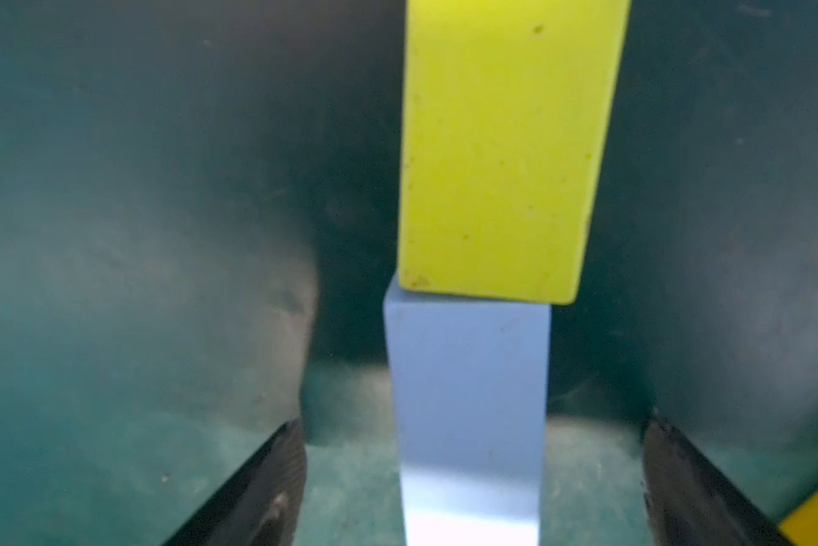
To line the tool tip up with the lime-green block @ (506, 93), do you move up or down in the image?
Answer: Looks like up.
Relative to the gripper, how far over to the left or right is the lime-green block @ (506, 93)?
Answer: Something like 0.2 in right.
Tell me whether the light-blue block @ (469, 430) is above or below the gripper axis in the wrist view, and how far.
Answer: It's 0.8 in up.
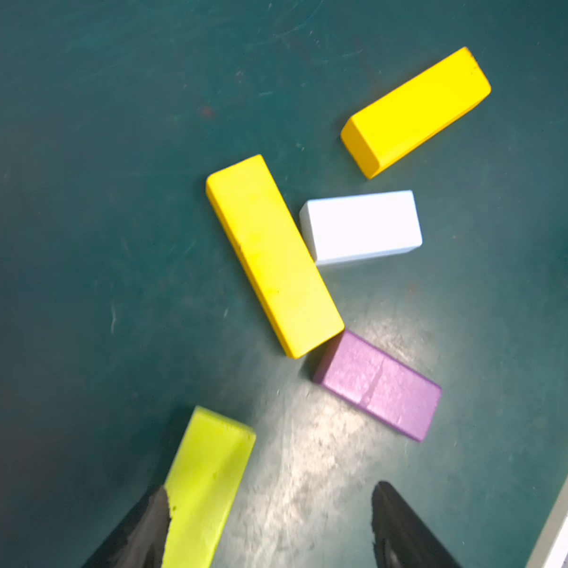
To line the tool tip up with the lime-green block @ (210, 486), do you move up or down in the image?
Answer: Looks like down.
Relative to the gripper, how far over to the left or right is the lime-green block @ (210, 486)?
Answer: Something like 1.0 in left.
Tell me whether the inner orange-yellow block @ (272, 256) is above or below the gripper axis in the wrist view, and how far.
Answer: It's 1.5 in up.
